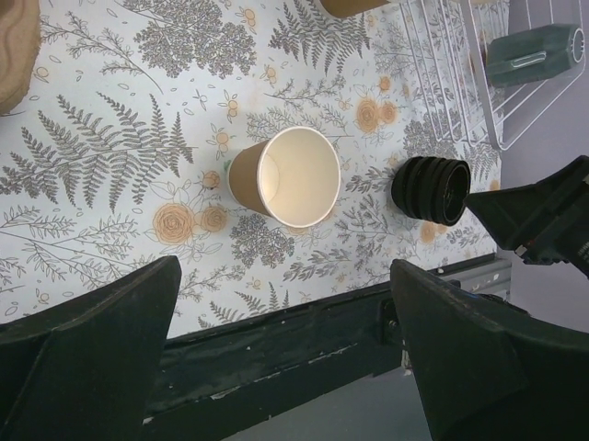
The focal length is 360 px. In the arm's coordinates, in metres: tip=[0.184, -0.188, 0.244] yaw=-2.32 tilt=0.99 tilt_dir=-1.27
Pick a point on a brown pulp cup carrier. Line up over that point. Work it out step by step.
Brown pulp cup carrier: at (19, 14)
Where the gripper would land: (138, 230)
Offset right in the picture ≈ -0.084 m
Offset up in the picture ≈ 0.137 m
Picture right, in the arm's axes = (cos(yaw), sin(yaw)) = (cos(-2.32), sin(-2.32)) = (-0.681, -0.732)
Picture up, in the arm's axes = (-sin(yaw), cos(yaw)) = (0.732, -0.681)
Move = offset right × picture right + offset up × picture up = -0.084 × (-0.681, -0.732) + 0.137 × (0.732, -0.681) = (0.157, -0.032) m
Target = tip + move = (0.184, -0.188) + (0.157, -0.032) = (0.341, -0.220) m
Length of the move = √(0.157² + (-0.032)²) = 0.160 m
Lined up before the move (within 0.02 m)? 0.160 ≥ 0.02, so no
